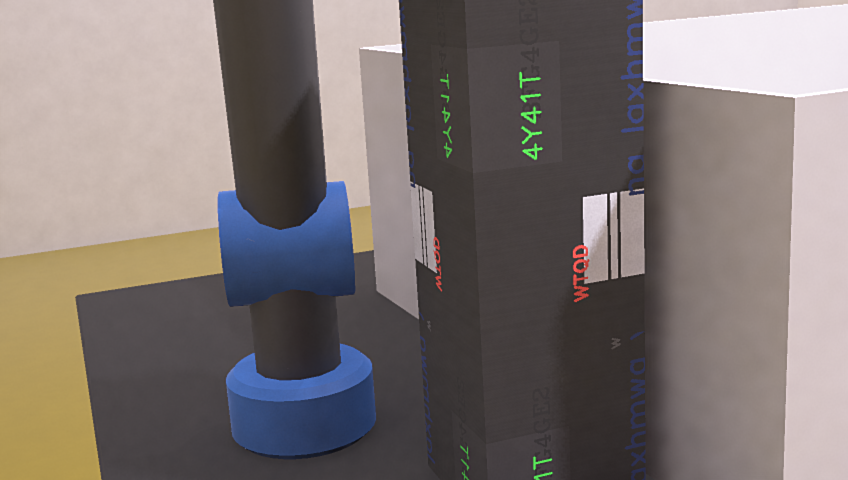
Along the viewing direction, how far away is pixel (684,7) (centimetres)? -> Looks like 454.5cm.
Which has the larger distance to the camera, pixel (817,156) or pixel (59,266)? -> Pixel (59,266) is the farther one.
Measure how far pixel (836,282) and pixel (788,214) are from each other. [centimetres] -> Straight line: 3.4cm.
